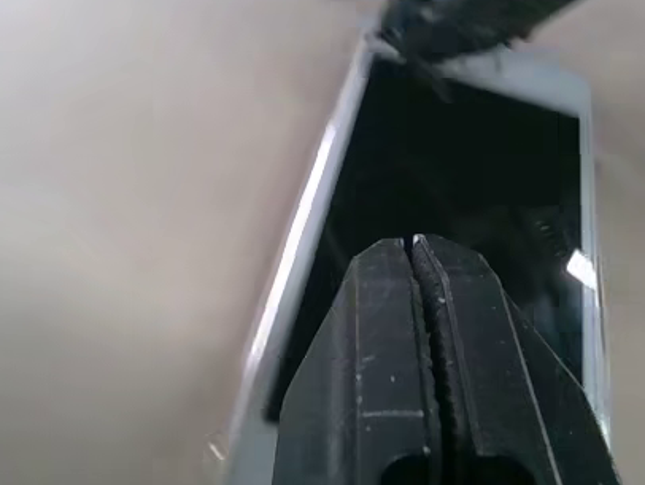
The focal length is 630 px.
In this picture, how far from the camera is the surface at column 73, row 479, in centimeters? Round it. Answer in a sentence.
Seen from the camera, the surface at column 73, row 479 lies at a depth of 9 centimeters.
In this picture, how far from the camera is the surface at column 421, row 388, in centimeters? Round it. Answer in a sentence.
Seen from the camera, the surface at column 421, row 388 lies at a depth of 6 centimeters.
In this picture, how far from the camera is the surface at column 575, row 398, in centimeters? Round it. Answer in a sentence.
Seen from the camera, the surface at column 575, row 398 lies at a depth of 6 centimeters.
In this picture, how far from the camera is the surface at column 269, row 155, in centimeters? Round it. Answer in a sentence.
Seen from the camera, the surface at column 269, row 155 lies at a depth of 14 centimeters.
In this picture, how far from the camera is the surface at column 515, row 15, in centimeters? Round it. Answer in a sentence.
Seen from the camera, the surface at column 515, row 15 lies at a depth of 12 centimeters.
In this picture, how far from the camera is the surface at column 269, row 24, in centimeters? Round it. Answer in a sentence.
Seen from the camera, the surface at column 269, row 24 lies at a depth of 17 centimeters.
